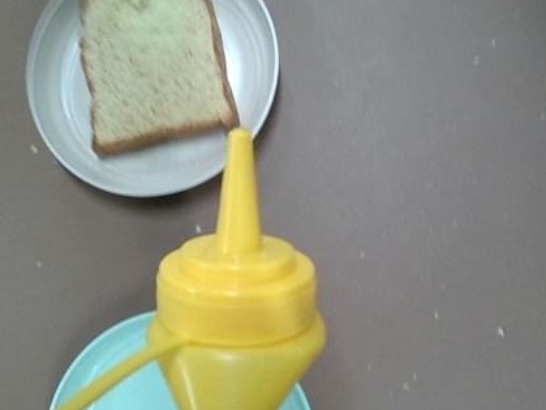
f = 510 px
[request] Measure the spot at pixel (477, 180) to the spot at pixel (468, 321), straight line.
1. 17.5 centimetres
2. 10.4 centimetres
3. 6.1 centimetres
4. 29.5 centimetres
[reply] 2
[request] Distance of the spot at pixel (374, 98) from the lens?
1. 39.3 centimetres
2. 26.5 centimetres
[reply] 1
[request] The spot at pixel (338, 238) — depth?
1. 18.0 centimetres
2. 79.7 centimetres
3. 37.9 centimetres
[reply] 3
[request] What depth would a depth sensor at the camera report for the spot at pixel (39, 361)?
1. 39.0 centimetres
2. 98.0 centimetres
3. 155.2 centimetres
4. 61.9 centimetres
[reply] 1
